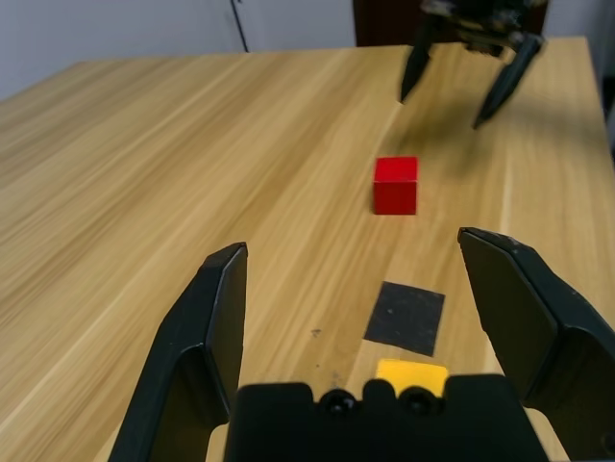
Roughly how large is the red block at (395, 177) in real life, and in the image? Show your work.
True span ≈ 5.4 cm
Opposite edges: (395, 157), (395, 214)
Apparent span = 214 - 157 = 57 px
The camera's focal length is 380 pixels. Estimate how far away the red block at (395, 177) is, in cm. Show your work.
Depth = focal length * true span / apparent span = 380 * 5.4 / 57 = 36.0 cm
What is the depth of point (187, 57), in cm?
81.4
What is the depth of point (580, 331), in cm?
7.2
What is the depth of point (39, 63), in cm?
83.4
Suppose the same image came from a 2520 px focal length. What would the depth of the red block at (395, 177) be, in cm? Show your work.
Depth = focal length * true span / apparent span = 2520 * 5.4 / 57 = 238.7 cm
